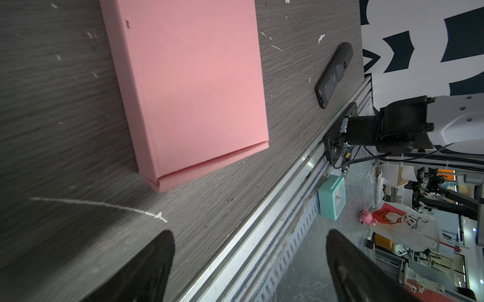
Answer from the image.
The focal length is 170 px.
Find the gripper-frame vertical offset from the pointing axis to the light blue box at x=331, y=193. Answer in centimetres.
12.4 cm down.

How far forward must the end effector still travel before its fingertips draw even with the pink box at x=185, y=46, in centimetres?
About 5.8 cm.

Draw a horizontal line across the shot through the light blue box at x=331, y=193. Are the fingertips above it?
No.

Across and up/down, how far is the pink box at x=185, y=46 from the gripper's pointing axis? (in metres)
0.037 m to the left, 0.091 m up.

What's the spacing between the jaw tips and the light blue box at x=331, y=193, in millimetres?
About 261 mm.

